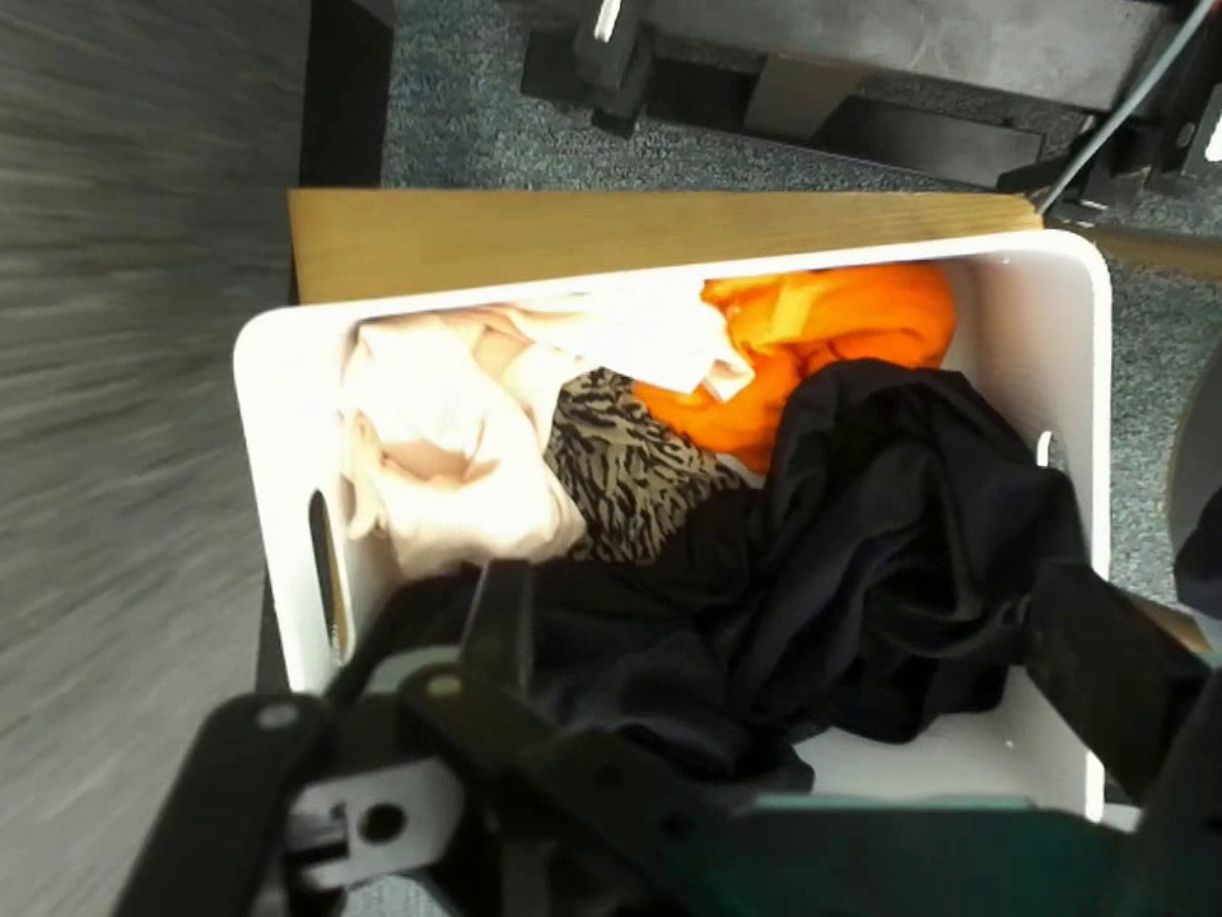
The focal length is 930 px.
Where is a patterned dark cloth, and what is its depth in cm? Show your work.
Location: (635, 475)
Opposite edges: (553, 426), (672, 532)
Span in pixels = √((672 − 553)² + (532 − 426)²) = 159 px
True span ≈ 9.0 cm
Depth = focal length × true span ÷ span in pixels = 930 × 9.0 ÷ 159 = 52.6 cm
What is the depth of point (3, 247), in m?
0.589
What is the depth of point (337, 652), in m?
0.493
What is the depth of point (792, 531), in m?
0.491
